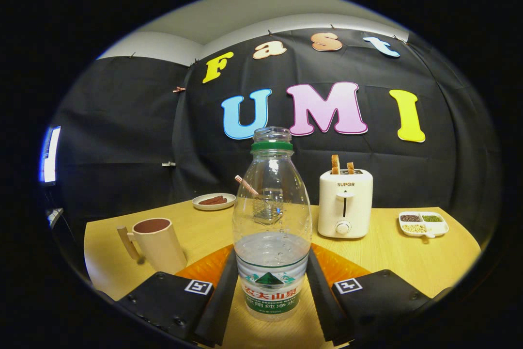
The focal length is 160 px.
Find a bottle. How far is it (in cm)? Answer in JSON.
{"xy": [272, 218], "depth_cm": 10.0}
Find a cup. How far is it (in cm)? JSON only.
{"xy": [154, 235], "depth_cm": 17.9}
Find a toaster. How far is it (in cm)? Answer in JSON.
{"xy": [345, 189], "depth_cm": 29.0}
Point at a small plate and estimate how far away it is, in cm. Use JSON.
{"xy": [207, 207], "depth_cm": 56.4}
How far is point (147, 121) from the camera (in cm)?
77.7
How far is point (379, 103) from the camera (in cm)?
48.3
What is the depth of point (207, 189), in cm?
91.9
